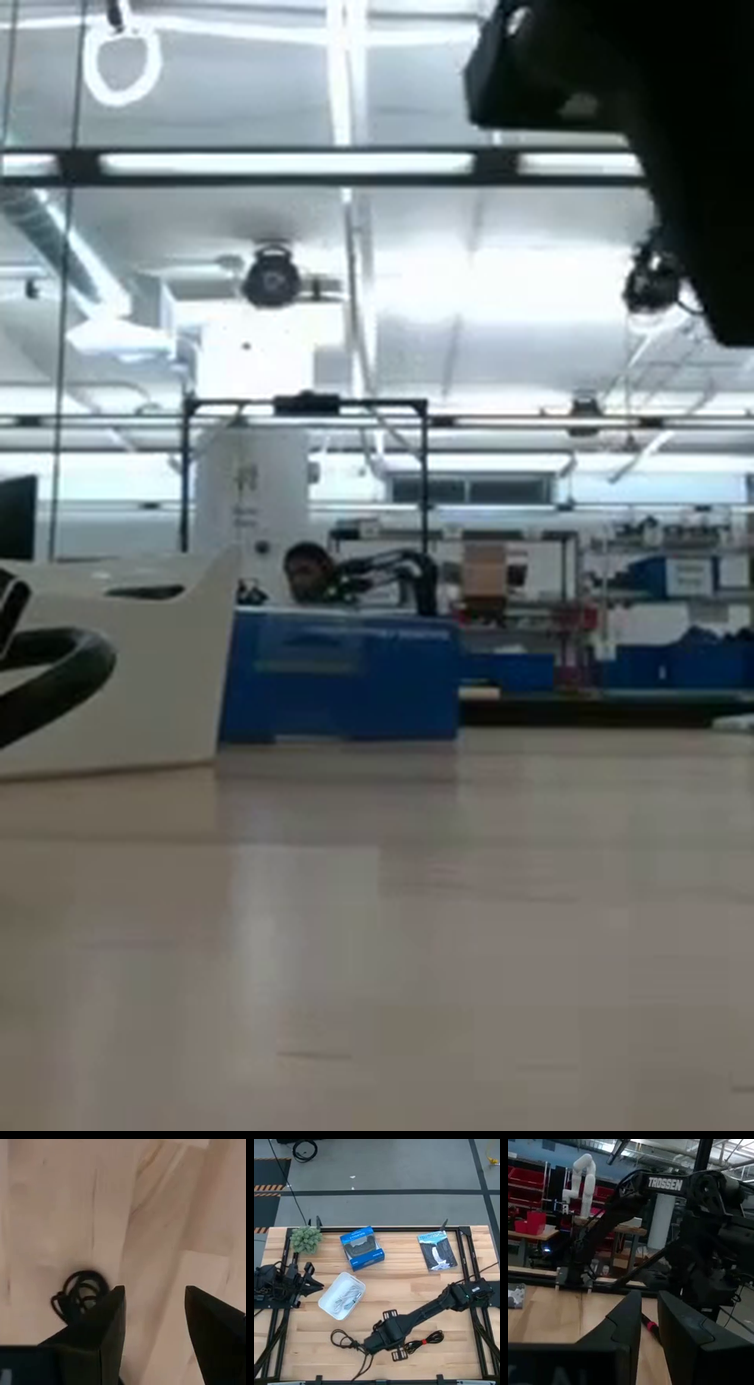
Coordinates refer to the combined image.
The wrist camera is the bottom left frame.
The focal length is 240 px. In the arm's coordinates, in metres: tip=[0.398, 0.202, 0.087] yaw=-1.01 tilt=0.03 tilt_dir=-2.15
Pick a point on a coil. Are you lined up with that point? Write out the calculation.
Coil: at (78, 1294)
Spot straight below the gripper: (147, 1234)
Gap right in the image ≈ -0.059 m
Gap up in the image ≈ -0.051 m
Image right, in the arm's axes = (cos(yaw), sin(yaw)) = (cos(-1.01), sin(-1.01)) = (0.532, -0.847)
Image up, in the arm's axes = (-sin(yaw), cos(yaw)) = (0.847, 0.532)
Move = gap right × image right + gap up × image up = -0.059 × (0.532, -0.847) + (-0.051) × (0.847, 0.532) = (-0.075, 0.023) m
New position = tip + move = (0.398, 0.202) + (-0.075, 0.023) = (0.323, 0.225) m
Length of the move = √((-0.075)² + 0.023²) = 0.078 m
Lined up (within 0.02 m)? 0.078 ≥ 0.02, so no
